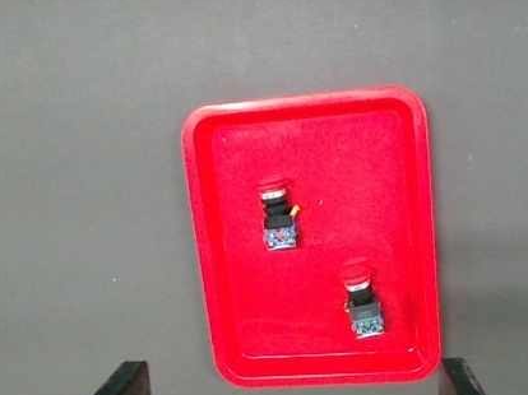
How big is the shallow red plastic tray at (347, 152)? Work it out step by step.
Actual span ≈ 33.2 cm
Edge pixels: (300, 95), (331, 384)
Apparent span = √((331 − 300)² + (384 − 95)²) = 291 px
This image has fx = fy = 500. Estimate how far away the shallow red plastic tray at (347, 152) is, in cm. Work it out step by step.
Distance = focal length × actual span ÷ apparent span = 500 × 33.2 ÷ 291 = 57.0 cm
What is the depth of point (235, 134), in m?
0.558
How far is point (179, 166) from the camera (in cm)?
57.4
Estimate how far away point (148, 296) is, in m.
0.607
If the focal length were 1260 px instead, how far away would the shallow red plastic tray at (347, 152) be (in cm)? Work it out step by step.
Distance = focal length × actual span ÷ apparent span = 1260 × 33.2 ÷ 291 = 143.8 cm
